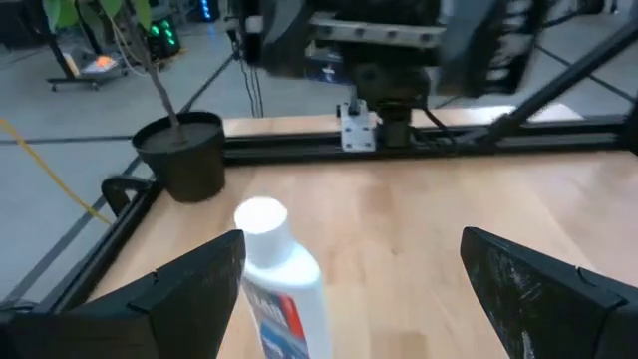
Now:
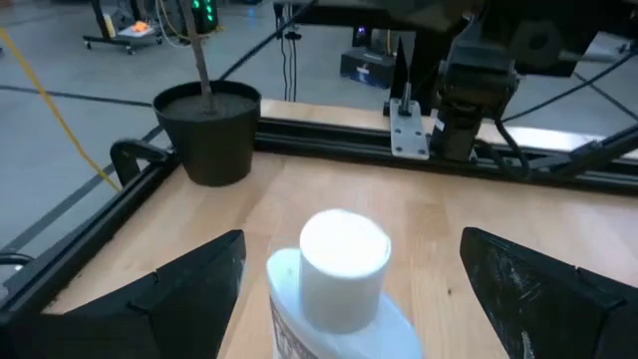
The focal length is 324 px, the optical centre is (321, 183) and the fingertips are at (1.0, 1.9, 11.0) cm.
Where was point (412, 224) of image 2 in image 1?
[363, 206]
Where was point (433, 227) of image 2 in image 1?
[380, 206]
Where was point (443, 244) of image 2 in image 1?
[388, 218]
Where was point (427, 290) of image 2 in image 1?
[375, 255]
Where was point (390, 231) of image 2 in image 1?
[344, 214]
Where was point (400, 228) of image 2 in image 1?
[354, 211]
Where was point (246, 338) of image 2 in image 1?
[235, 334]
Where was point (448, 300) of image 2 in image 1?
[393, 261]
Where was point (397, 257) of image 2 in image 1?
[352, 234]
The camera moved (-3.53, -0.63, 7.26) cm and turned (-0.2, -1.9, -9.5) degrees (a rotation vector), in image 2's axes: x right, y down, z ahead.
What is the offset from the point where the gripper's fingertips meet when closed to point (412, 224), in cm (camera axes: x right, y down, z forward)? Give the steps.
Same point in image 1: (363, 206)
Lens distortion: small
Corrected for the turn = (363, 206) rotated by (0.2, 1.9, 9.5) degrees = (370, 213)
Shift in x = 370 - 412 = -42 px
Pixels from centre = 370 - 321 = 49 px
Depth = (focal length * move right - pixels from centre * move ahead) / shift = (324 * (-3.53) - 49 * 7.26) / (-42) = (-1143.72 - 355.74) / (-42) = -1499.46 / (-42) = 35.7 cm
Right of the camera = (x - centre x) * depth / focal length = (412 - 321) * 35.7 / 324 = 10.0 cm
Down from the camera = (y - centre y) * depth / focal length = (224 - 183) * 35.7 / 324 = 4.5 cm
From the fingertips = (right, down, depth) - fingertips = (10.0, 4.5, 35.7) - (1.0, 1.9, 11.0) = (9.0, 2.6, 24.7) cm
Is that point where the fingertips would close? no
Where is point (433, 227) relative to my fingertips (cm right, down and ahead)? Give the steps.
Same point in image 1: (380, 206)
Lens distortion: small
Corrected for the turn = (380, 206) rotated by (0.2, 1.9, 9.5) degrees = (387, 215)
Shift in x = 387 - 433 = -46 px
Pixels from centre = 387 - 321 = 66 px
Depth = (focal length * move right - pixels from centre * move ahead) / shift = (324 * (-3.53) - 66 * 7.26) / (-46) = (-1143.72 - 479.16) / (-46) = -1622.88 / (-46) = 35.3 cm
Right of the camera = (x - centre x) * depth / focal length = (433 - 321) * 35.3 / 324 = 12.2 cm
Down from the camera = (y - centre y) * depth / focal length = (227 - 183) * 35.3 / 324 = 4.8 cm
From the fingertips = (right, down, depth) - fingertips = (12.2, 4.8, 35.3) - (1.0, 1.9, 11.0) = (11.2, 2.9, 24.3) cm
Is that point where the fingertips would close? no
